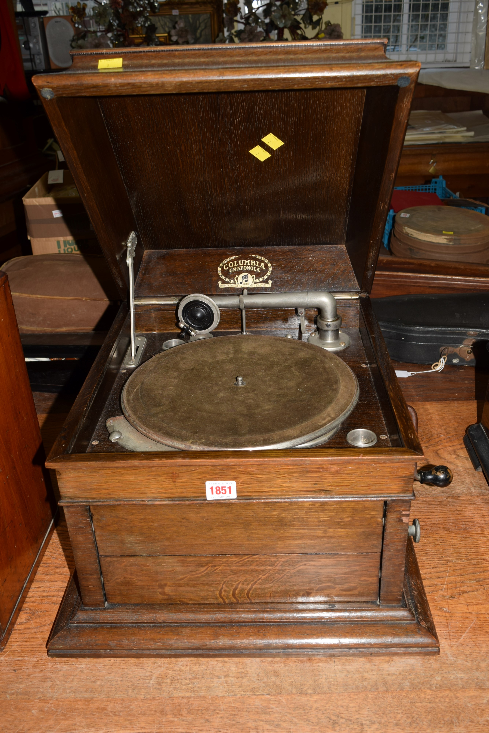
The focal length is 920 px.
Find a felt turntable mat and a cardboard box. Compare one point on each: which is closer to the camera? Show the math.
Felt turntable mat: at (246, 410), depth ≈ 109.7 cm
Cardboard box: at (64, 246), depth ≈ 200.4 cm
Depths: 109.7 < 200.4
Closer to the camera: felt turntable mat
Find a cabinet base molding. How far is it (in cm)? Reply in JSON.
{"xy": [246, 627], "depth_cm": 110.6}
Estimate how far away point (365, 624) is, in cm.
110.0
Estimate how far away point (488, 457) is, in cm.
142.3
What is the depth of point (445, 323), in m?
1.658
